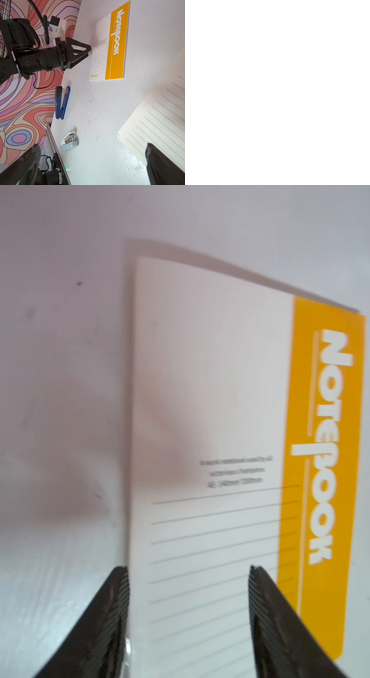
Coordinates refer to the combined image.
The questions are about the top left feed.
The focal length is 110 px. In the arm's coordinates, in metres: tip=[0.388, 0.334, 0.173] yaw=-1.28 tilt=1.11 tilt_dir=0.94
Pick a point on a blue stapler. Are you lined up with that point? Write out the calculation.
Blue stapler: pixel (64, 103)
Going straight down, the gripper lands at: (164, 139)
Gap right in the image ≈ -0.400 m
Gap up in the image ≈ 0.117 m
Image right, in the arm's axes = (cos(yaw), sin(yaw)) = (cos(-1.28), sin(-1.28)) = (0.287, -0.958)
Image up, in the arm's axes = (-sin(yaw), cos(yaw)) = (0.958, 0.287)
Move = gap right × image right + gap up × image up = -0.400 × (0.287, -0.958) + 0.117 × (0.958, 0.287) = (-0.003, 0.417) m
Target = tip + move = (0.388, 0.334) + (-0.003, 0.417) = (0.385, 0.751) m
Distance to move = √((-0.003)² + 0.417²) = 0.417 m
Lined up (within 0.02 m)? 0.417 ≥ 0.02, so no
